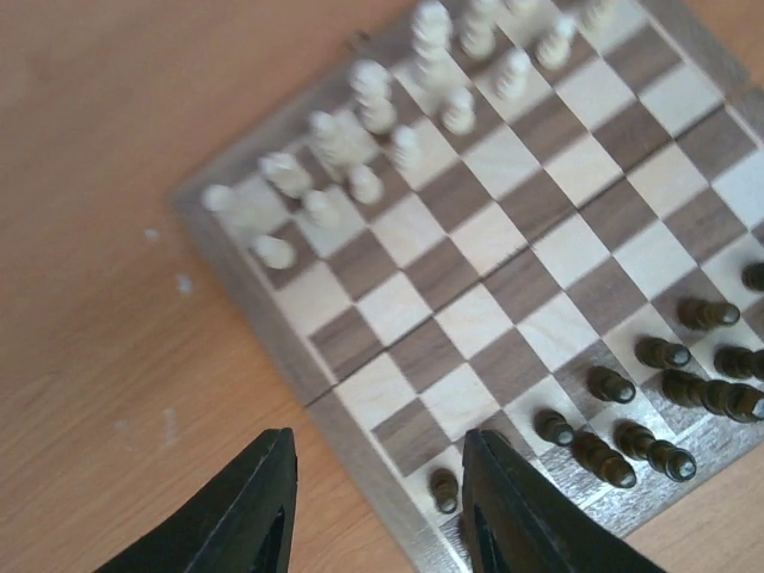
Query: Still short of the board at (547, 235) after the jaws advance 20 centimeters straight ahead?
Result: Nope
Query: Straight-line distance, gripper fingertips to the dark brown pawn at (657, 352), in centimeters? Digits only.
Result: 17.6
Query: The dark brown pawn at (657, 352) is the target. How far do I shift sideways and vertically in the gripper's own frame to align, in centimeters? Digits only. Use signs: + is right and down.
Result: [+12.8, +4.6]
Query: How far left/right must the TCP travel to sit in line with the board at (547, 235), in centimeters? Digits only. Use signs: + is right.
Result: +8.6
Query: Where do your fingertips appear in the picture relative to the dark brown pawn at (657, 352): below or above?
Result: Below
